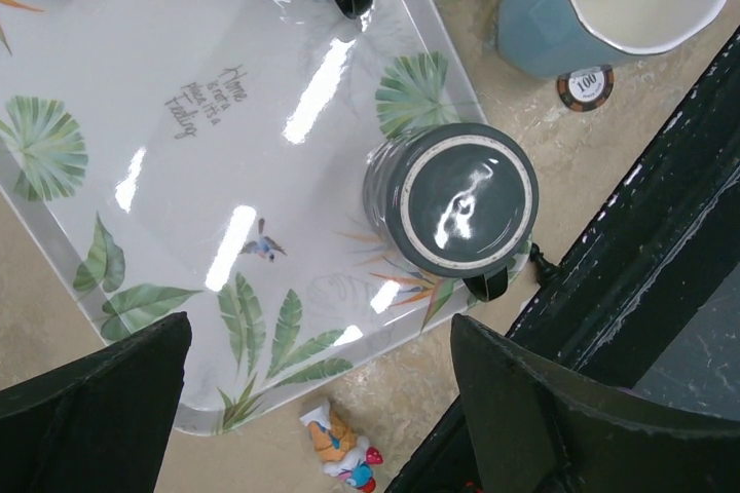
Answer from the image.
> Is the gripper to the left of the light blue mug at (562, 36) in the image? Answer yes or no.
Yes
> What's the depth to the light blue mug?
~21.7 centimeters
